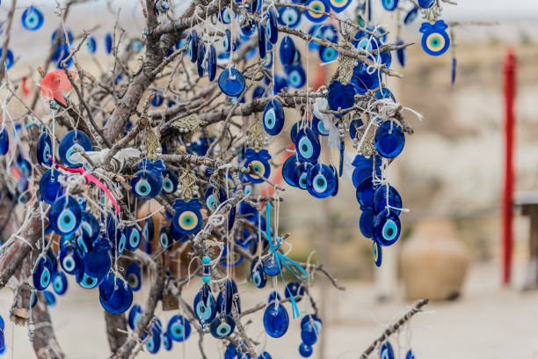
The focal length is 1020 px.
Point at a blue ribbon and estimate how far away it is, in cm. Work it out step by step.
Position in the image: (283, 260)
Endpoints: (265, 204), (300, 316)
Span in the image = √((300 - 265)² + (316 - 204)²) = 117 px
Physical span ≈ 16.2 cm
Distance = focal length · physical span / span in the image = 1020 · 16.2 / 117 = 141.2 cm
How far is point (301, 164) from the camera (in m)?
1.395
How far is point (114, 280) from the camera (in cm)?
134.8
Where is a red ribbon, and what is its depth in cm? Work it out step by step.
Position in the image: (90, 179)
Endpoints: (49, 155), (119, 206)
Span in the image = √((119 - 49)² + (206 - 155)²) = 87 px
Physical span ≈ 10.3 cm
Distance = focal length · physical span / span in the image = 1020 · 10.3 / 87 = 120.8 cm
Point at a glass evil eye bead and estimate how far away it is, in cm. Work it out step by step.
Position in the image: (65, 216)
Endpoints: (62, 235), (68, 195)
Span in the image = √((68 - 62)² + (235 - 195)²) = 40 px
Physical span ≈ 4.6 cm
Distance = focal length · physical span / span in the image = 1020 · 4.6 / 40 = 117.3 cm
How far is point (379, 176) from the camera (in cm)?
132.1
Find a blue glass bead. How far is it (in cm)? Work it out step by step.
Position in the image: (115, 295)
Endpoints: (108, 274), (121, 312)
Span in the image = √((121 - 108)² + (312 - 274)²) = 40 px
Physical span ≈ 5.4 cm
Distance = focal length · physical span / span in the image = 1020 · 5.4 / 40 = 137.7 cm
